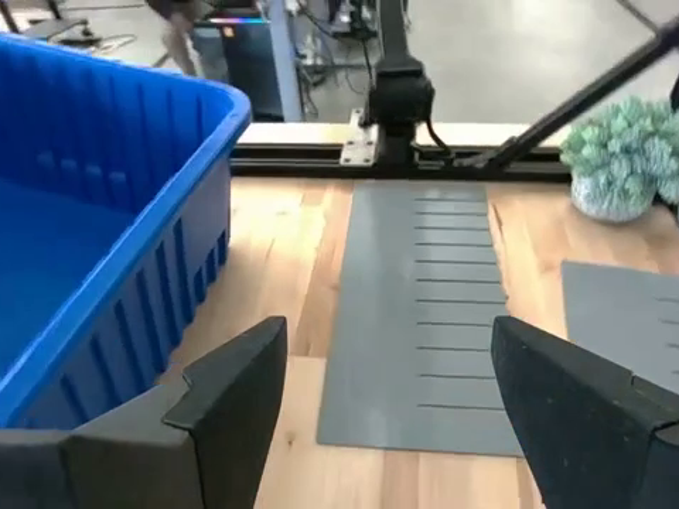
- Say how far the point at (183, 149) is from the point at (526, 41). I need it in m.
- About 3.971 m.
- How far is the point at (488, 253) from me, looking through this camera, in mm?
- Depth: 553 mm.
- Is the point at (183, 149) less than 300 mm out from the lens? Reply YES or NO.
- NO
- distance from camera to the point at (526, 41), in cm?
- Close to 371.3 cm.
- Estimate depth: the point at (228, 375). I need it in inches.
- I'd say 2.9 in.
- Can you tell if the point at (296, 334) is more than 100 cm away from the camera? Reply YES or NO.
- NO
